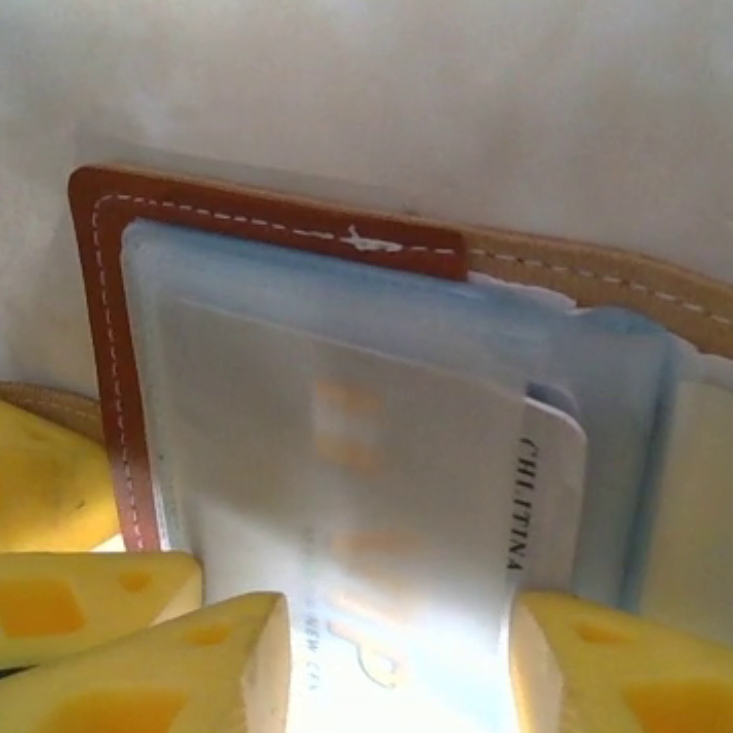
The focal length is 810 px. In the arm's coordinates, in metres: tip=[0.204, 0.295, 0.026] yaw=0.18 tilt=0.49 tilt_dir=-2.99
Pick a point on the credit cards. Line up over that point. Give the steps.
Credit cards: pixel (556, 480)
Spot straight below the gripper: (425, 600)
Gap right in the picture: about 0.014 m
Gap up in the picture: about 0.020 m
Picture right, in the arm's axes = (cos(yaw), sin(yaw)) = (cos(0.18), sin(0.18)) = (0.984, 0.179)
Picture up, in the arm's axes = (-sin(yaw), cos(yaw)) = (-0.179, 0.984)
Move = gap right * picture right + gap up * picture up = 0.014 * (0.984, 0.179) + 0.020 * (-0.179, 0.984) = (0.010, 0.022) m
New position = tip + move = (0.204, 0.295) + (0.010, 0.022) = (0.214, 0.317) m
Distance to move = sqrt(0.010^2 + 0.022^2) = 0.024 m
Already lined up (within 0.02 m)? 0.024 >= 0.02, so no
